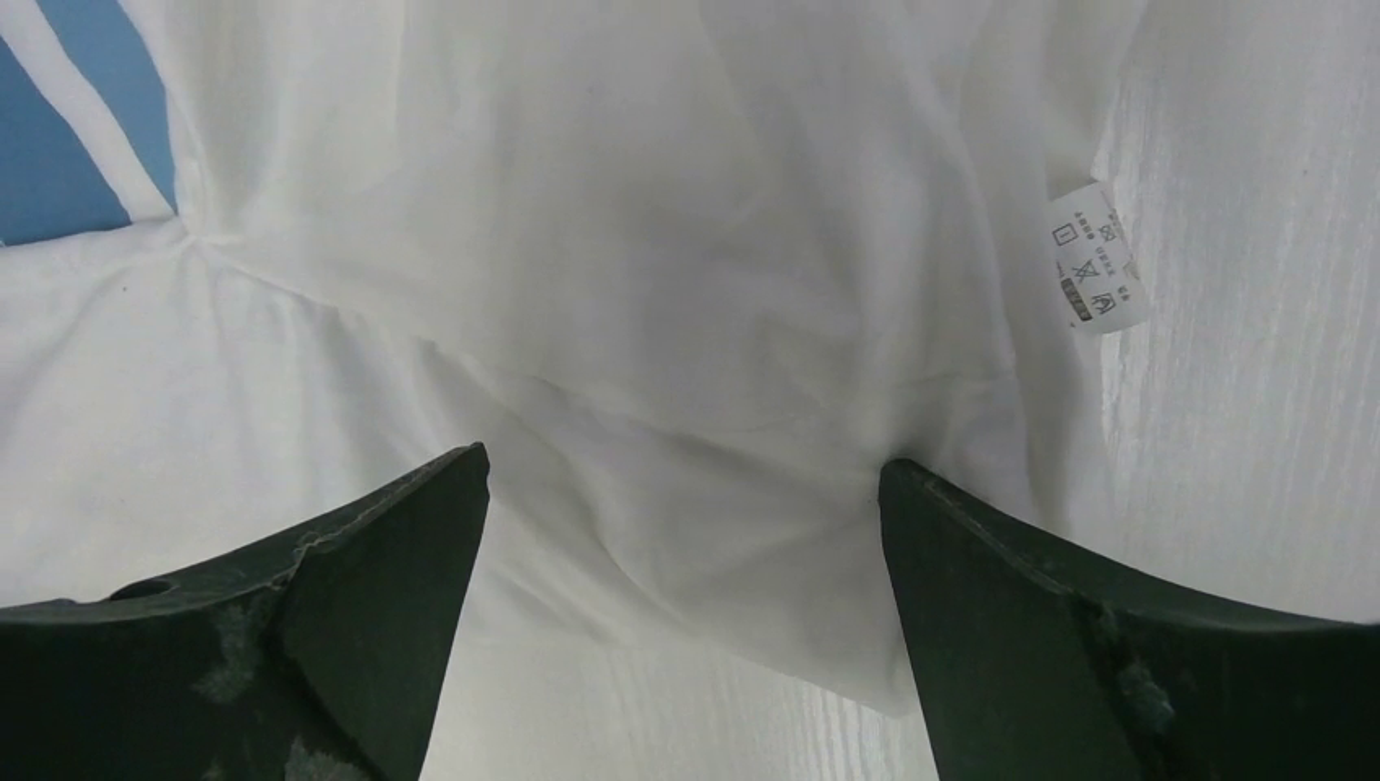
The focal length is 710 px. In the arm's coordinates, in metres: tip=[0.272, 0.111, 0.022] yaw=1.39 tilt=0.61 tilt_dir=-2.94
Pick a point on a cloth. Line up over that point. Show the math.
Cloth: pixel (625, 236)
Where the gripper would land: (685, 464)
Error right in the picture ≈ -0.013 m
Error up in the picture ≈ 0.047 m
Picture right, in the arm's axes = (cos(yaw), sin(yaw)) = (cos(1.39), sin(1.39)) = (0.180, 0.984)
Picture up, in the arm's axes = (-sin(yaw), cos(yaw)) = (-0.984, 0.180)
Move = error right × picture right + error up × picture up = -0.013 × (0.180, 0.984) + 0.047 × (-0.984, 0.180) = (-0.049, -0.004) m
Target = tip + move = (0.272, 0.111) + (-0.049, -0.004) = (0.223, 0.107) m
Length of the move = √((-0.049)² + (-0.004)²) = 0.049 m
Lined up before moving (within 0.02 m)? 0.049 ≥ 0.02, so no
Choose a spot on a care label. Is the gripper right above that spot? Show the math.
Care label: pixel (1099, 275)
Where the gripper would land: (685, 464)
Error right in the picture ≈ 0.076 m
Error up in the picture ≈ 0.043 m
Picture right, in the arm's axes = (cos(yaw), sin(yaw)) = (cos(1.39), sin(1.39)) = (0.180, 0.984)
Picture up, in the arm's axes = (-sin(yaw), cos(yaw)) = (-0.984, 0.180)
Move = error right × picture right + error up × picture up = 0.076 × (0.180, 0.984) + 0.043 × (-0.984, 0.180) = (-0.029, 0.083) m
Target = tip + move = (0.272, 0.111) + (-0.029, 0.083) = (0.243, 0.194) m
Length of the move = √((-0.029)² + 0.083²) = 0.088 m
Lined up (within 0.02 m)? 0.088 ≥ 0.02, so no
